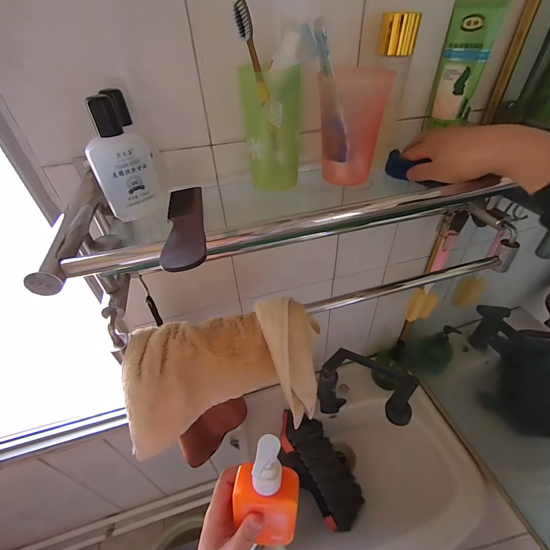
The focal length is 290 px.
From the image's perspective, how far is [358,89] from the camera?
30.5 cm

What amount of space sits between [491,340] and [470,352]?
7.7 centimetres

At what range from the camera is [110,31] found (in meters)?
0.330

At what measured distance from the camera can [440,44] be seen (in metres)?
0.374

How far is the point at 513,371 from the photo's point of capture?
80.9 centimetres

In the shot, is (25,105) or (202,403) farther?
(202,403)

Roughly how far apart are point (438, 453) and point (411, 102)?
2.489ft

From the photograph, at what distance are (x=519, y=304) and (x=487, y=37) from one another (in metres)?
0.966

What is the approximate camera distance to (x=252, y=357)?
14.80 inches

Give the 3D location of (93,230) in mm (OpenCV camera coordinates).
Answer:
(-215, -53, 347)

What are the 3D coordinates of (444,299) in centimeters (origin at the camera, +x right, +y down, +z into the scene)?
(43.9, 6.1, 75.0)

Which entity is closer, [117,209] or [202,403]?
[117,209]

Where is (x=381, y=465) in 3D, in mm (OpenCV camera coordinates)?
(272, 486, 757)

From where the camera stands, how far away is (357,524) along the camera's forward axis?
2.241ft

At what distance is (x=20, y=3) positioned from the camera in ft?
0.890

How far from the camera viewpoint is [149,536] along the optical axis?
123.4cm

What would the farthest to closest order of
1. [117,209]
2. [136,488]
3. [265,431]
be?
[136,488], [265,431], [117,209]

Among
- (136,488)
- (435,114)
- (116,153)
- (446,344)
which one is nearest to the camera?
(116,153)

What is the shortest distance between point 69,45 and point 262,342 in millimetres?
393

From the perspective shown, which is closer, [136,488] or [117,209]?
[117,209]

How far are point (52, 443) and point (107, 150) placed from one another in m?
0.901

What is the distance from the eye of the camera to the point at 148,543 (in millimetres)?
1227

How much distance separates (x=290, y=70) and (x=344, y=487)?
0.809 metres
